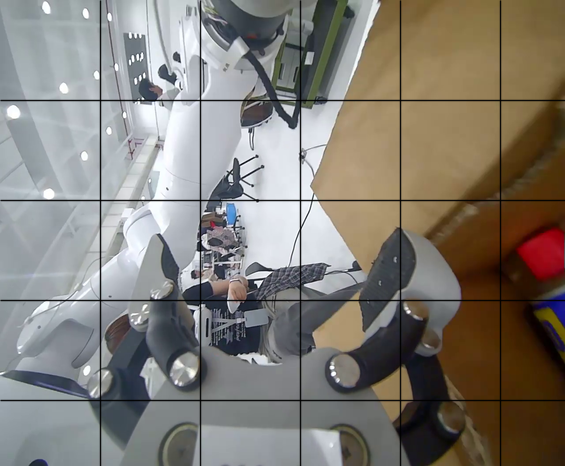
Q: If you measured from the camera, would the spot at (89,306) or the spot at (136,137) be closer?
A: spot at (89,306)
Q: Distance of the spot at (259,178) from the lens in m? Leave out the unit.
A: 3.21
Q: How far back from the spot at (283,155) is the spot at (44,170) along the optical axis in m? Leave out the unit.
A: 1.06
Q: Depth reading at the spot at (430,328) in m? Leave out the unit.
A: 0.07
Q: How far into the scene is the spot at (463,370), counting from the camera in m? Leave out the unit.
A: 0.12
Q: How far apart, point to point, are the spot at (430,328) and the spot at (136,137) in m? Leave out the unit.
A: 7.14
